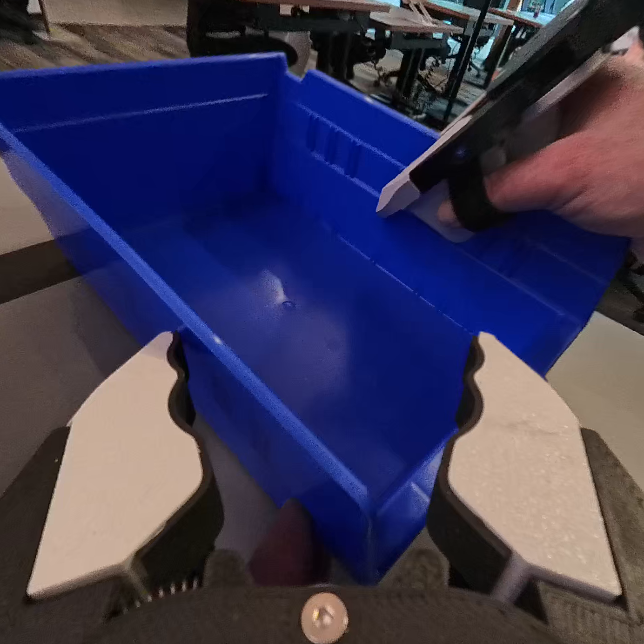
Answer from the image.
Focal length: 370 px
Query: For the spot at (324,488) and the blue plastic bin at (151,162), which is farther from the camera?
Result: blue plastic bin at (151,162)
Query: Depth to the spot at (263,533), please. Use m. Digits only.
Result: 0.159
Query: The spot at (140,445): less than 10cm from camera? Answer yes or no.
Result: Yes
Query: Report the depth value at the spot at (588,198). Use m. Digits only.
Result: 0.172
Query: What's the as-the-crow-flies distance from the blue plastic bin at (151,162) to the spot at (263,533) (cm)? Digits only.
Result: 25.5
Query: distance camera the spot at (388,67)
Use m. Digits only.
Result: 4.277
